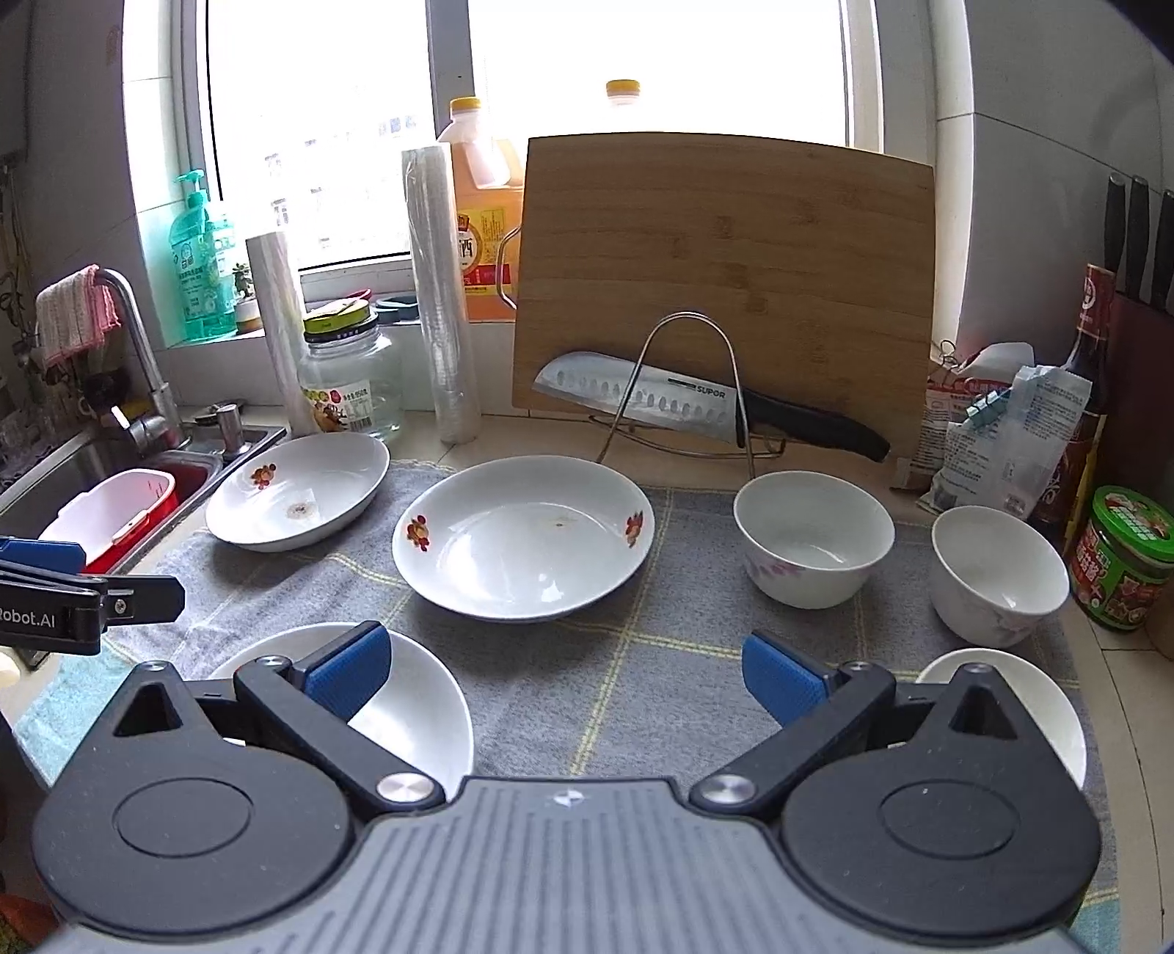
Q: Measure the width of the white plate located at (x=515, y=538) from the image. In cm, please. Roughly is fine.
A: 18 centimetres.
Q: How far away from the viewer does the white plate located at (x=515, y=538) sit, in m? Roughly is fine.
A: 0.41 metres.
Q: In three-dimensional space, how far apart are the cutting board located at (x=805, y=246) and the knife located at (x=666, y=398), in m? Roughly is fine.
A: 0.17 metres.
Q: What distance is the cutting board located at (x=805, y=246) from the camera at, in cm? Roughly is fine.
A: 37 centimetres.
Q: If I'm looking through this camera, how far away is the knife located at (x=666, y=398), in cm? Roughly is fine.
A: 43 centimetres.
